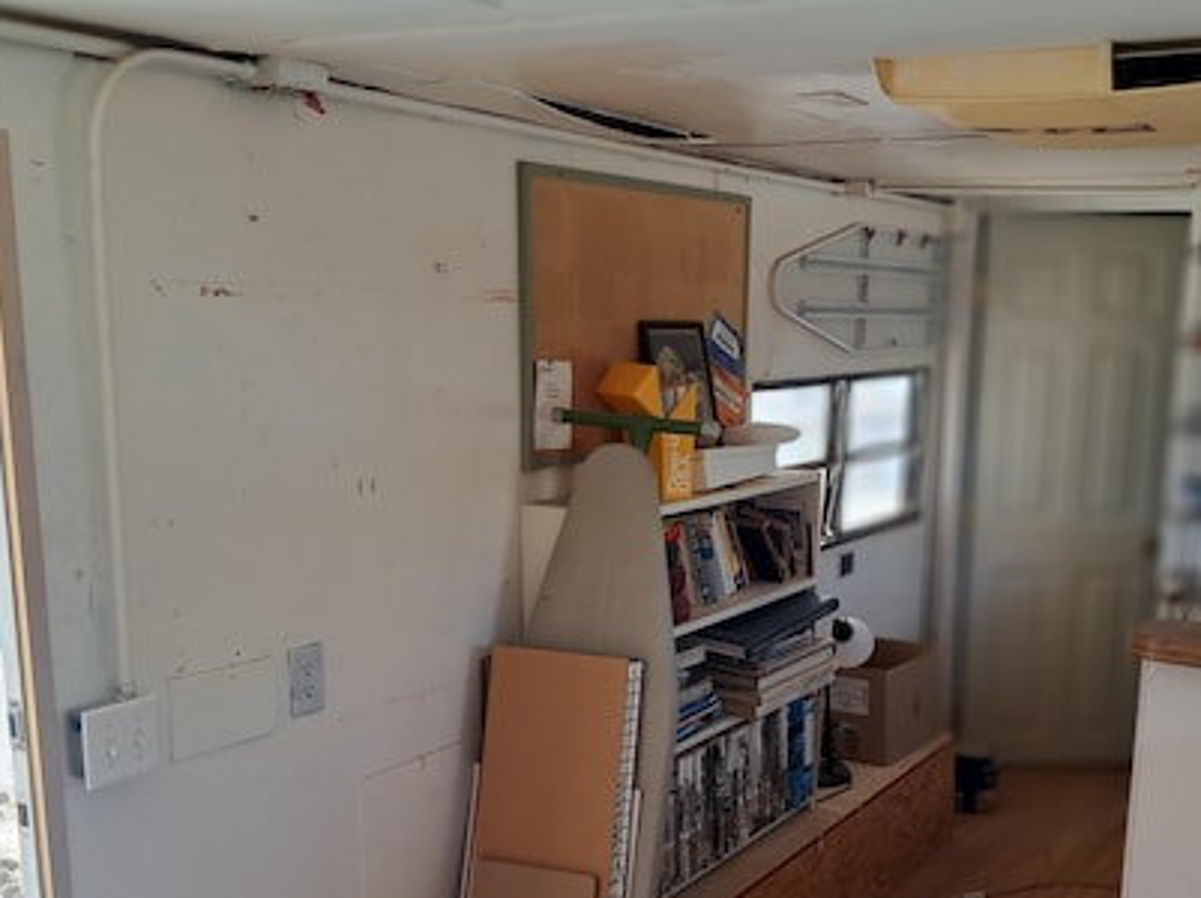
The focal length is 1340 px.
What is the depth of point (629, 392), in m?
2.926
